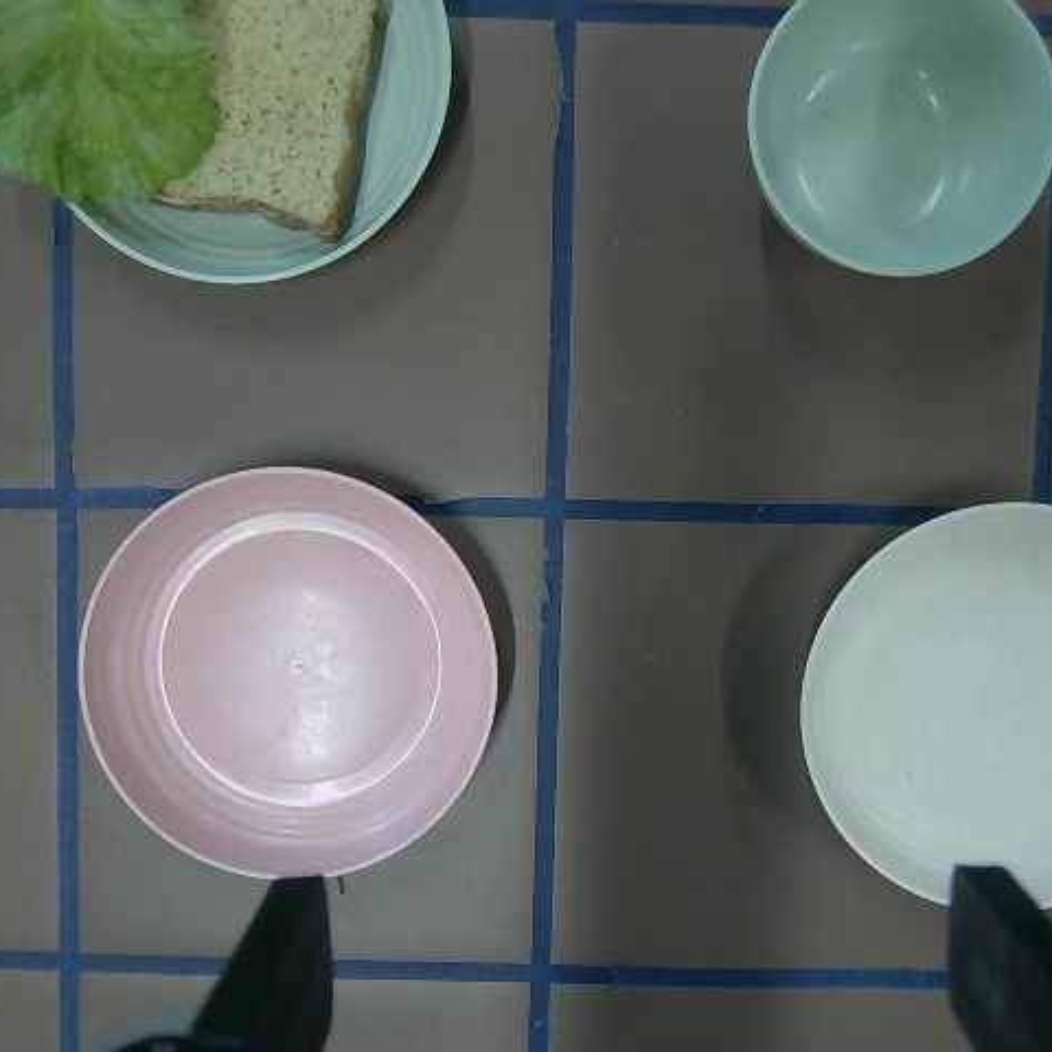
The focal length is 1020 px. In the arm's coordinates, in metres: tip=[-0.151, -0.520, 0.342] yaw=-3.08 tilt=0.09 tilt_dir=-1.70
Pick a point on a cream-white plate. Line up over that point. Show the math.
Cream-white plate: pixel (1009, 691)
Going straight down, the gripper lands at: (573, 625)
Gap right in the image: about 0.216 m
Gap up in the image: about -0.037 m
Image right, in the arm's axes = (cos(yaw), sin(yaw)) = (cos(-3.08), sin(-3.08)) = (-0.998, -0.062)
Image up, in the arm's axes = (-sin(yaw), cos(yaw)) = (0.062, -0.998)
Move = gap right * image right + gap up * image up = 0.216 * (-0.998, -0.062) + (-0.037) * (0.062, -0.998) = (-0.218, 0.024) m
Goal = tip + move = (-0.151, -0.520) + (-0.218, 0.024) = (-0.369, -0.496) m
Distance to move = sqrt((-0.218)^2 + 0.024^2) = 0.219 m
Lined up before the move (within 0.02 m)? 0.219 >= 0.02, so no
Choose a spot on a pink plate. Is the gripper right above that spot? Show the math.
Pink plate: pixel (288, 641)
Going straight down, the gripper lands at: (573, 625)
Gap right in the image: about -0.145 m
Gap up in the image: about -0.004 m
Image right, in the arm's axes = (cos(yaw), sin(yaw)) = (cos(-3.08), sin(-3.08)) = (-0.998, -0.062)
Image up, in the arm's axes = (-sin(yaw), cos(yaw)) = (0.062, -0.998)
Move = gap right * image right + gap up * image up = -0.145 * (-0.998, -0.062) + (-0.004) * (0.062, -0.998) = (0.144, 0.013) m
Goal = tip + move = (-0.151, -0.520) + (0.144, 0.013) = (-0.007, -0.507) m
Distance to move = sqrt(0.144^2 + 0.013^2) = 0.145 m
Lined up (within 0.02 m)? 0.145 >= 0.02, so no
